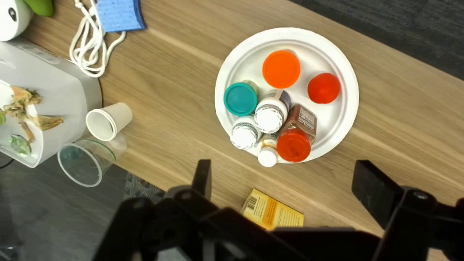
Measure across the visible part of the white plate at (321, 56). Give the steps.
Real span ≈ 21.3 cm
Opposite edges: (221, 66), (356, 113)
Apparent span = sqrt((356 - 221)^2 + (113 - 66)^2) = 143 px
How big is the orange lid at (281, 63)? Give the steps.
Real span ≈ 5.0 cm
Opposite edges: (281, 50), (281, 88)
Apparent span = 88 - 50 = 38 px
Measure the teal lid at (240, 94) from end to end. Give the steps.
Real span ≈ 5.0 cm
Opposite edges: (240, 82), (240, 116)
Apparent span = 116 - 82 = 34 px
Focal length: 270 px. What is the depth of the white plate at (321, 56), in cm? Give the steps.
Distance = focal length * real span / apparent span = 270 * 21.3 / 143 = 40.2 cm
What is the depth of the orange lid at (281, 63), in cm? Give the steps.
Distance = focal length * real span / apparent span = 270 * 5.0 / 38 = 35.5 cm
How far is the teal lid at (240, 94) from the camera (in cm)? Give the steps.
Distance = focal length * real span / apparent span = 270 * 5.0 / 34 = 39.7 cm
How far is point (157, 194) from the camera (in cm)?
73.8
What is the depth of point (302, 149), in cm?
33.2
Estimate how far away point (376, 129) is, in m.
0.408
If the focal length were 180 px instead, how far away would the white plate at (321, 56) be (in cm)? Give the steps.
Distance = focal length * real span / apparent span = 180 * 21.3 / 143 = 26.8 cm
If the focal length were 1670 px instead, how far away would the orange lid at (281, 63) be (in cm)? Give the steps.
Distance = focal length * real span / apparent span = 1670 * 5.0 / 38 = 219.7 cm
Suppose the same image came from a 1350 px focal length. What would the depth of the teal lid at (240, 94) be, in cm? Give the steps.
Distance = focal length * real span / apparent span = 1350 * 5.0 / 34 = 198.5 cm
